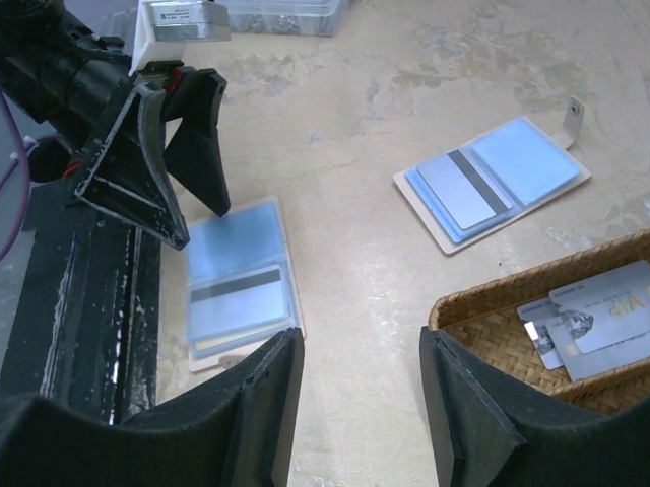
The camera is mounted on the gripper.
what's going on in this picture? a black robot gripper hovers by one of two open light blue card holders on a pale worn surface, with a woven basket of cards nearby.
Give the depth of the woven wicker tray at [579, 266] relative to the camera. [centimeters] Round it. 31 centimeters
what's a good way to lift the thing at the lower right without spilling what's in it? grip the rim and keep it level
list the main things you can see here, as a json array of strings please ["woven basket", "silver cards", "two light blue card holders", "black robot gripper", "clear plastic container", "black gripper fingers at the bottom edge"]
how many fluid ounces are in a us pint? 16 fluid ounces
